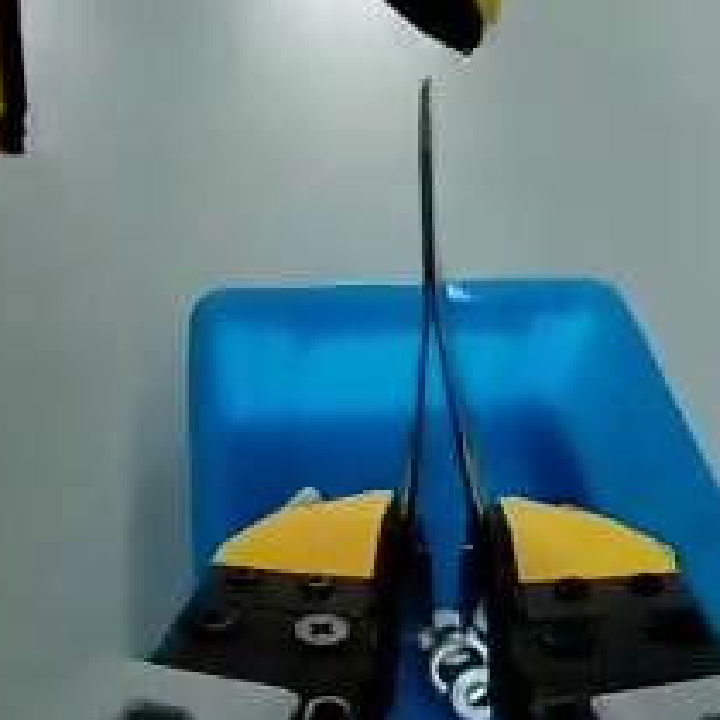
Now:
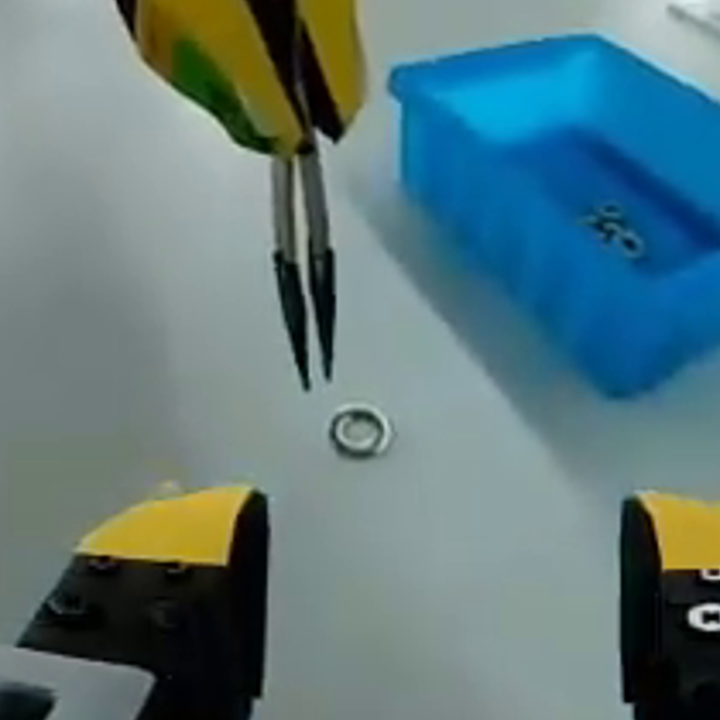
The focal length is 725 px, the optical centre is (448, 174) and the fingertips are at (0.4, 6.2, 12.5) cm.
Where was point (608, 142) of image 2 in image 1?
[568, 438]
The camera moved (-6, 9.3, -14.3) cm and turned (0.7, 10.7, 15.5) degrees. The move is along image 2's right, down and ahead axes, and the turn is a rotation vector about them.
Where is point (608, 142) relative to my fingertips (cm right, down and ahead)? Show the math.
Same point in image 1: (568, 438)
Lens distortion: noticeable, but triangulation still works here
Corrected for the turn = (568, 438) rotated by (-0.7, -10.7, -15.5) degrees = (499, 419)
Shift in y = 419 - 142 = 277 px
Pixels from centre = 419 - 174 = 245 px
Depth = (focal length * move down - pixels from centre * move ahead) / shift = (725 * 9.3 - 245 * (-14.3)) / 277 = (6742.5 - (-3503.5)) / 277 = 10246 / 277 = 37.0 cm
Right of the camera = (x - centre x) * depth / focal length = (608 - 448) * 37.0 / 725 = 8.2 cm
Down from the camera = (y - centre y) * depth / focal length = (142 - 174) * 37.0 / 725 = -1.6 cm
Offset = (right, down, depth) - fingertips = (8.2, -1.6, 37.0) - (0.4, 6.2, 12.5) = (7.8, -7.8, 24.5) cm
Between the fingers? no
